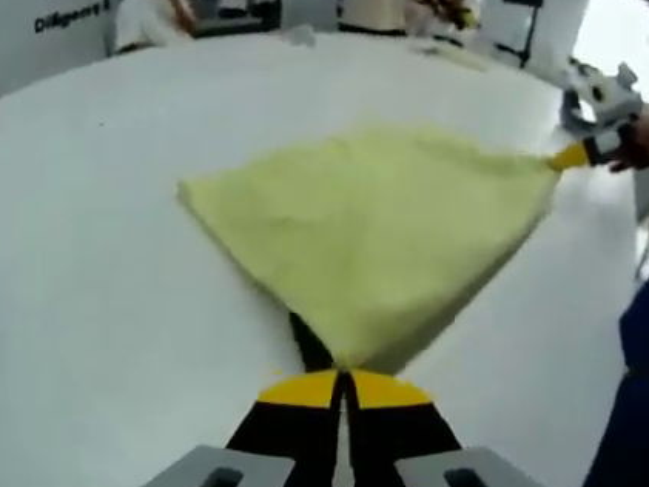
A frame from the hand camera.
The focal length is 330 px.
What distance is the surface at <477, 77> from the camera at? 833 mm
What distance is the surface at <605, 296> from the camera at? 215 mm
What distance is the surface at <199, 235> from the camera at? 226 mm
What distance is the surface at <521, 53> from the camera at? 1578 mm
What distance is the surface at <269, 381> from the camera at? 155 mm
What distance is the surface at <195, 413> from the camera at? 136 mm
